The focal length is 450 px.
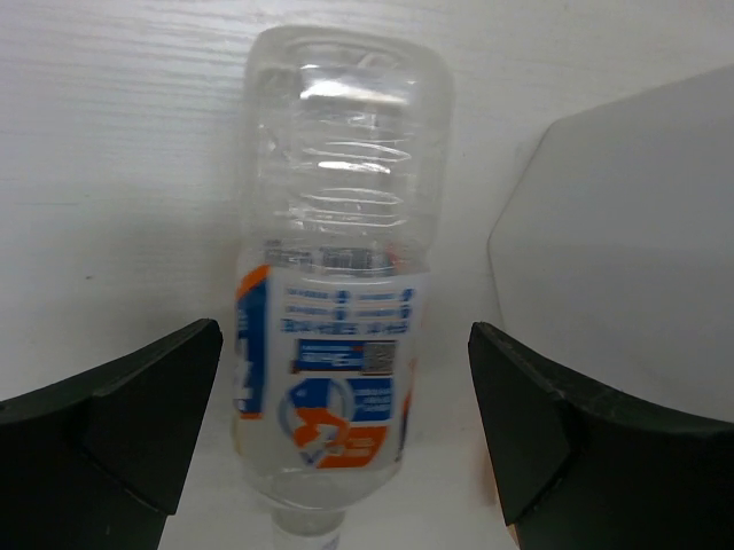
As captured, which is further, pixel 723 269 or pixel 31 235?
pixel 31 235

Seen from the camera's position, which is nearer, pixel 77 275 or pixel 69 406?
pixel 69 406

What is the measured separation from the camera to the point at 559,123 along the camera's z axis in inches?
7.79

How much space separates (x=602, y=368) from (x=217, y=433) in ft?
0.525

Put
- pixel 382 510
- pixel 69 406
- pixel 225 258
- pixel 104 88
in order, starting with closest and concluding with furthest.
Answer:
1. pixel 69 406
2. pixel 104 88
3. pixel 225 258
4. pixel 382 510

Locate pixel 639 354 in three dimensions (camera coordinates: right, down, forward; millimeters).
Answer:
(83, 22, 132)

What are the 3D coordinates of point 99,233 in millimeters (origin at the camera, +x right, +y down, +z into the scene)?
(-97, -17, 167)

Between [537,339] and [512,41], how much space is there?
0.126 metres

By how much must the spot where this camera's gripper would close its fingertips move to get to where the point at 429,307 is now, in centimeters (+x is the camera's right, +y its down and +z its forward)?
(3.9, -0.3, 6.4)

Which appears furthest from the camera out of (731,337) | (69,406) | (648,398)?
(648,398)

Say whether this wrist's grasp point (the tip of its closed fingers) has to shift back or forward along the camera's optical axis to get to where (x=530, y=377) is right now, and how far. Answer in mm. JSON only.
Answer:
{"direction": "back", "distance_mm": 55}

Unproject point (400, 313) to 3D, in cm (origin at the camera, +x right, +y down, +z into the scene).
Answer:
(1.3, 1.1, 14.1)

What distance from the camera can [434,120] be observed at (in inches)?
7.41

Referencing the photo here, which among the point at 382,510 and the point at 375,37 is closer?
the point at 375,37

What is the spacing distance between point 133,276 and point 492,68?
16.9cm

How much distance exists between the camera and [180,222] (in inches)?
6.83

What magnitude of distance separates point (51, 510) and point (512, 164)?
0.199 metres

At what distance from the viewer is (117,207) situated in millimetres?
166

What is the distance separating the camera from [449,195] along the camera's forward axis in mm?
199

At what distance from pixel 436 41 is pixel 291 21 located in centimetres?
5.8

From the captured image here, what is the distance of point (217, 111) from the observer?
166mm

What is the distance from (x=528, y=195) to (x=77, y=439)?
0.597 ft

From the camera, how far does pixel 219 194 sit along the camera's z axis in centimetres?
17.4

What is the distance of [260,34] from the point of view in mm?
162

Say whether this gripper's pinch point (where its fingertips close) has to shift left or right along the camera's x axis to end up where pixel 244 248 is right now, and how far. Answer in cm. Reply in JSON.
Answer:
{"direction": "left", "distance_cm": 4.1}

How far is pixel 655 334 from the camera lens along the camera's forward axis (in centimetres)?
12.6

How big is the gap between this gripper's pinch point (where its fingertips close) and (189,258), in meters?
0.072
